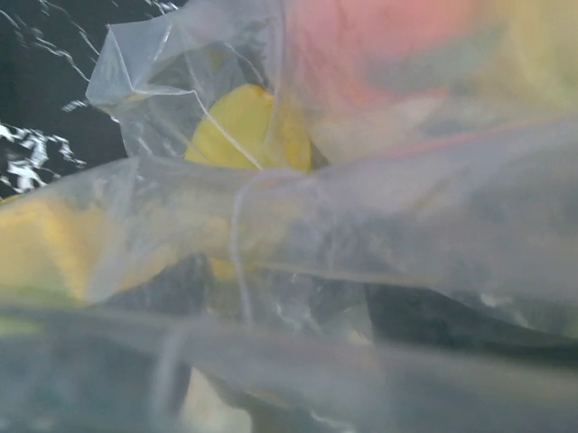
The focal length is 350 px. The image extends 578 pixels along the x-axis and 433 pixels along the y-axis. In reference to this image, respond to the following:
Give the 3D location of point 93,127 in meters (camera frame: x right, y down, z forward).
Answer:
(-0.122, -0.057, 0.216)

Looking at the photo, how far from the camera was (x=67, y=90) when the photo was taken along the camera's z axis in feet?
0.702

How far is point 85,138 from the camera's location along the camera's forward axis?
21.8 centimetres

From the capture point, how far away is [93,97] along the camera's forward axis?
212mm

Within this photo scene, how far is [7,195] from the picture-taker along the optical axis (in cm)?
23.2

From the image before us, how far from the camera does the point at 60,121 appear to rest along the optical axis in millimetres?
218

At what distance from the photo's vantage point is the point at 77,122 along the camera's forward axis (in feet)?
0.711

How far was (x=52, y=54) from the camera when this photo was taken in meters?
0.211

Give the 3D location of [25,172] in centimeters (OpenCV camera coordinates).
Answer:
(-17.3, -3.1, 22.8)

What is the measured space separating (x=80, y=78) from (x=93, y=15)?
0.037 meters

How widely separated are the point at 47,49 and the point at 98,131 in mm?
57

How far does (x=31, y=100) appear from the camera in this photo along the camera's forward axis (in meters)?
0.218

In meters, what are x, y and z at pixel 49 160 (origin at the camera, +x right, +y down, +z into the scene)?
(-0.155, -0.038, 0.224)

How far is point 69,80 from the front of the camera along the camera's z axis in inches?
8.37
